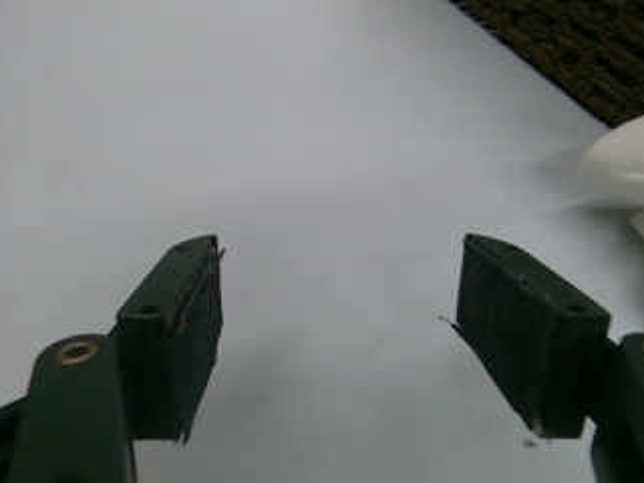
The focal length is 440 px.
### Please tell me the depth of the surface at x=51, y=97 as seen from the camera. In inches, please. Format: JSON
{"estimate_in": 7.9}

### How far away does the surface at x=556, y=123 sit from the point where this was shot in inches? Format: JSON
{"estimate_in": 8.0}

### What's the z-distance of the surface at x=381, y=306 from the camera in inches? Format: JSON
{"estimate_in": 5.5}

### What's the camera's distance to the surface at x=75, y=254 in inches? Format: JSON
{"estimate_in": 5.8}

